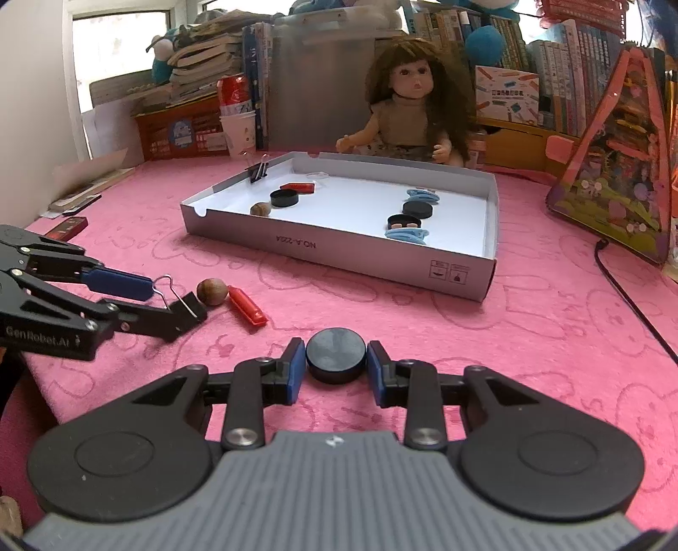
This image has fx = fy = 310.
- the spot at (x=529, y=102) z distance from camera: 0.411 m
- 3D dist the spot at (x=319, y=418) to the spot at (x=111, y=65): 1.085 m
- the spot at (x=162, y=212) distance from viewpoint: 0.387 m
